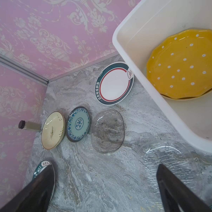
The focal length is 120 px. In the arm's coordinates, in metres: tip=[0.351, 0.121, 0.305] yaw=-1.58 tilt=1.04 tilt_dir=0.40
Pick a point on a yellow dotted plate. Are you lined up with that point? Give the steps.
Yellow dotted plate: pixel (188, 64)
Where the gripper would land if it went straight down: (166, 166)
Gap right in the image ≈ 0.114 m
Gap up in the image ≈ 0.235 m
Image right, in the arm's axes = (cos(yaw), sin(yaw)) = (cos(-1.58), sin(-1.58)) = (-0.009, -1.000)
Image up, in the arm's axes = (-sin(yaw), cos(yaw)) = (1.000, -0.009)
Move = gap right × image right + gap up × image up = 0.114 × (-0.009, -1.000) + 0.235 × (1.000, -0.009) = (0.234, -0.116) m
Target = tip + move = (0.351, 0.121) + (0.234, -0.116) = (0.585, 0.005) m
Distance to move = √(0.234² + (-0.116)²) = 0.261 m
Lined up (within 0.02 m)? 0.261 ≥ 0.02, so no
